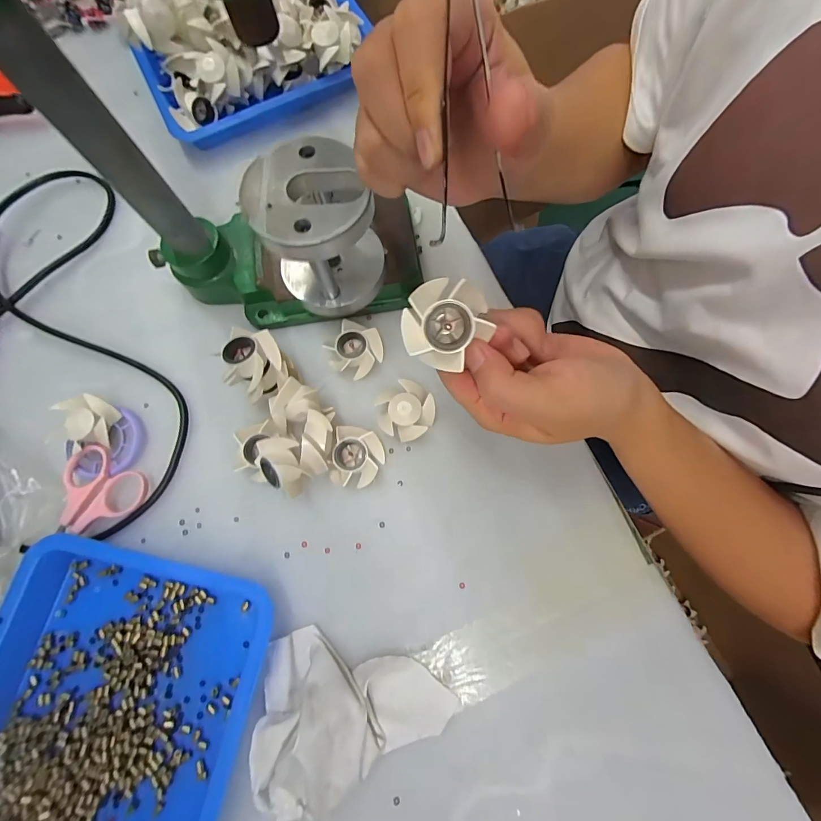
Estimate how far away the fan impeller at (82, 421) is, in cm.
28.9
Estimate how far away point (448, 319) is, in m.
0.18
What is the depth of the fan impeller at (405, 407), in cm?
29.0
